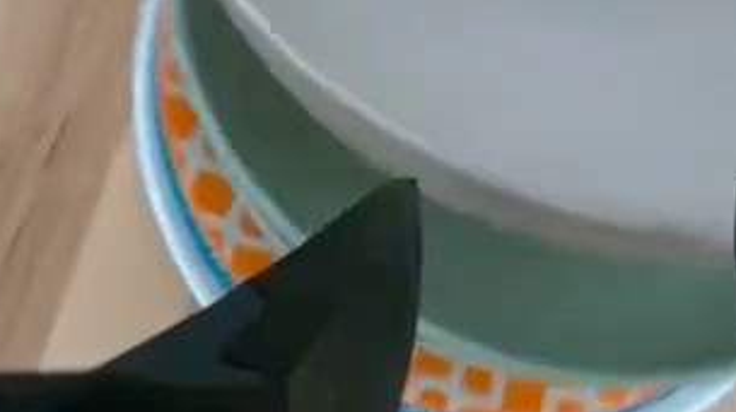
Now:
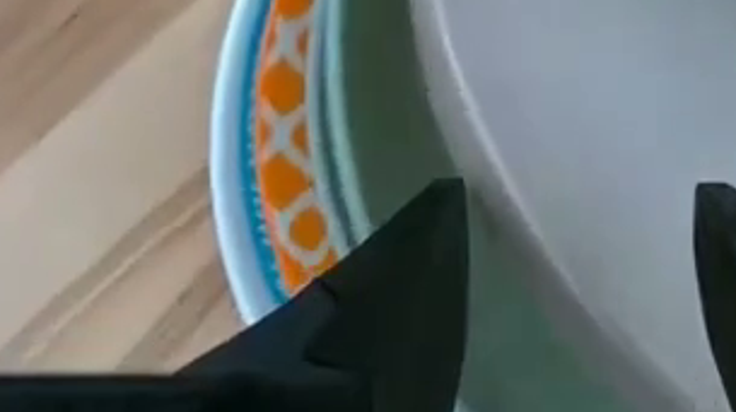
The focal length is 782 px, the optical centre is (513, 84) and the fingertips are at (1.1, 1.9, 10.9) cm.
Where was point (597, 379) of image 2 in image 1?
[570, 245]
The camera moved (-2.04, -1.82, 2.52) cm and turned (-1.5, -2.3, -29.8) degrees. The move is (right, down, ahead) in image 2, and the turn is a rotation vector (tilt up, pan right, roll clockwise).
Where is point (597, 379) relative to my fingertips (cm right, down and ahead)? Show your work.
Match in image 1: (570, 245)
Lens distortion: small
Corrected for the turn = (570, 245) rotated by (1.5, 2.3, 29.8) degrees = (518, 240)
Disparity in y = 240 - 379 = -139 px
Pixels from centre = 240 - 84 = 156 px
Depth = (focal length * move down - pixels from centre * move ahead) / disparity = (782 * (-1.82) - 156 * 2.52) / (-139) = (-1423.24 - 393.12) / (-139) = -1816.36 / (-139) = 13.1 cm
Right of the camera = (x - centre x) * depth / focal length = (597 - 513) * 13.1 / 782 = 1.4 cm
Down from the camera = (y - centre y) * depth / focal length = (379 - 84) * 13.1 / 782 = 4.9 cm
Offset = (right, down, depth) - fingertips = (1.4, 4.9, 13.1) - (1.1, 1.9, 10.9) = (0.3, 3.0, 2.2) cm
Is that point where the fingertips would close? no
